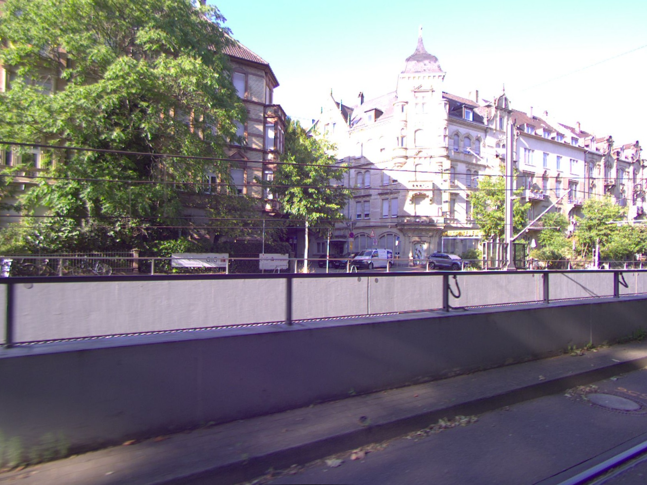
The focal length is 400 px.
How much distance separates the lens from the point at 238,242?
987 inches

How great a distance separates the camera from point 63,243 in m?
20.4

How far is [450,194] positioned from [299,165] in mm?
25410

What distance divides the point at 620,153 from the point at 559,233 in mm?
28142

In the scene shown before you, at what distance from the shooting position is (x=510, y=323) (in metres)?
5.04

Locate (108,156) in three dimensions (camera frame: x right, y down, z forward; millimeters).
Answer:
(-11311, -4337, 20615)

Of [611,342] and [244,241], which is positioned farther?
[244,241]

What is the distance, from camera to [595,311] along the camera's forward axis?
6149 millimetres

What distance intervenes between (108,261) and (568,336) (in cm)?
2155

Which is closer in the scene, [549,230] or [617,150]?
[549,230]

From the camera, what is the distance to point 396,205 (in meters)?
43.3

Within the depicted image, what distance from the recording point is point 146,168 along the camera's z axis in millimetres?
24151

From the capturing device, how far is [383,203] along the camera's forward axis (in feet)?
147

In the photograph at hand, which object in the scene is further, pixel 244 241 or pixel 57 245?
pixel 244 241

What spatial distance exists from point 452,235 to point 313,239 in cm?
1785

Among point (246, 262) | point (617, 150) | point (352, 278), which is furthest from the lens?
point (617, 150)

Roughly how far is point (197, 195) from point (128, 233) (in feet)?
27.1

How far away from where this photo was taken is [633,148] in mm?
66981

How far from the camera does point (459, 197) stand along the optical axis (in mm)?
44651

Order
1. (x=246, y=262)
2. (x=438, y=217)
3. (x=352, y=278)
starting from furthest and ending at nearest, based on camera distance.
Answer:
(x=438, y=217), (x=246, y=262), (x=352, y=278)

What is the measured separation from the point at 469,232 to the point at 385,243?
8.97 m

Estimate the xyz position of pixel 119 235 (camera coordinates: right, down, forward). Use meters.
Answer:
(-11.43, -0.41, 21.96)

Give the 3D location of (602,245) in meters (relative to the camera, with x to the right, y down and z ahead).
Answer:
(35.61, 0.41, 51.93)
